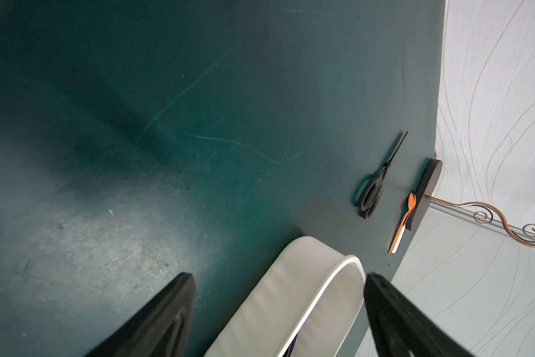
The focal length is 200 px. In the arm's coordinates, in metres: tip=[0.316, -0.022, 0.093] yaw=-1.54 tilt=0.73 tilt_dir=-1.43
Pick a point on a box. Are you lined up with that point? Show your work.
Box: at (306, 294)
Where the gripper would land, going straight down: (209, 211)
Gap right in the image ≈ 0.051 m
Gap up in the image ≈ -0.072 m
Image right, in the arm's axes = (cos(yaw), sin(yaw)) = (cos(-1.54), sin(-1.54)) = (0.031, -1.000)
Image up, in the arm's axes = (-sin(yaw), cos(yaw)) = (1.000, 0.031)
Move = gap right × image right + gap up × image up = 0.051 × (0.031, -1.000) + (-0.072) × (1.000, 0.031) = (-0.070, -0.053) m
Goal = tip + move = (0.316, -0.022) + (-0.070, -0.053) = (0.246, -0.075) m
Distance to move = √((-0.070)² + (-0.053)²) = 0.088 m
Lined up (within 0.02 m)? 0.088 ≥ 0.02, so no
